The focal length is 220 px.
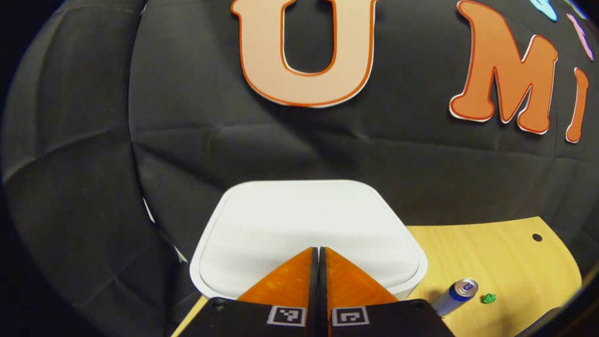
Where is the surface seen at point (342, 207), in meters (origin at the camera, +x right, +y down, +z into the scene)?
(0.053, 0.055, 0.258)

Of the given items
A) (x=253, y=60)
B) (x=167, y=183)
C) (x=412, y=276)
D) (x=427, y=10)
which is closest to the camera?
(x=412, y=276)

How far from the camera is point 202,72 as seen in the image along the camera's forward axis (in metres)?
0.429

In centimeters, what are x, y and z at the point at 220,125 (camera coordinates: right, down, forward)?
(-19.6, -11.6, 49.0)

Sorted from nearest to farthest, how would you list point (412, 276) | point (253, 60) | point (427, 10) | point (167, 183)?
point (412, 276), point (427, 10), point (253, 60), point (167, 183)

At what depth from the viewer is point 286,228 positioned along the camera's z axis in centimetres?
22.1

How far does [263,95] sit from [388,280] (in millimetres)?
457

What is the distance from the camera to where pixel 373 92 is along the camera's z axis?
37.9 centimetres

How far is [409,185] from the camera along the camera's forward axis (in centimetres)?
48.4

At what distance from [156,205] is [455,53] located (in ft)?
2.905

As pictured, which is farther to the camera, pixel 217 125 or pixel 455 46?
pixel 217 125

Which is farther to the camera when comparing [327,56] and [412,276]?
[327,56]

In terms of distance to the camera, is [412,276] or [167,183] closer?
[412,276]

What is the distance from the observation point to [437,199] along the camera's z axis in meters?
0.489

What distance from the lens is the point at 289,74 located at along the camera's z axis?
41.4 cm

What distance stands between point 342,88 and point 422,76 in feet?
0.550

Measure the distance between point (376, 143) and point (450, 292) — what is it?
1.321ft

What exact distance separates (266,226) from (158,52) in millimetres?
534

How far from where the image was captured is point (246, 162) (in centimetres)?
53.4

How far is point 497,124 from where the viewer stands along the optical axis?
0.320 metres

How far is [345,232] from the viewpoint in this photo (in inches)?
8.28

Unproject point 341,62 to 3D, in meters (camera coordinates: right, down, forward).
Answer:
(0.079, -0.235, 0.364)

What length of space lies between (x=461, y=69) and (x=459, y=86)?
0.042 meters
